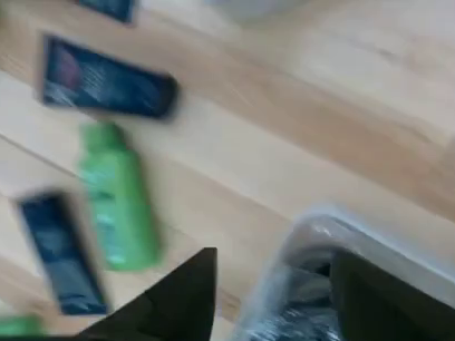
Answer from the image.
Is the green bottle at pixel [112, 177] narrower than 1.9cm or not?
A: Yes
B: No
B: No

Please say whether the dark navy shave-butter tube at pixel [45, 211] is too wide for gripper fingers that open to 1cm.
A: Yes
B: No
A: Yes

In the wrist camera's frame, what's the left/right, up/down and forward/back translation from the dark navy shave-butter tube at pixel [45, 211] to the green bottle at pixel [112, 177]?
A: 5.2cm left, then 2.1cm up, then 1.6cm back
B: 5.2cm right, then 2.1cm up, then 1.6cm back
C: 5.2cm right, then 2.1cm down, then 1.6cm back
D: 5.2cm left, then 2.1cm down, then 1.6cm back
B: 5.2cm right, then 2.1cm up, then 1.6cm back

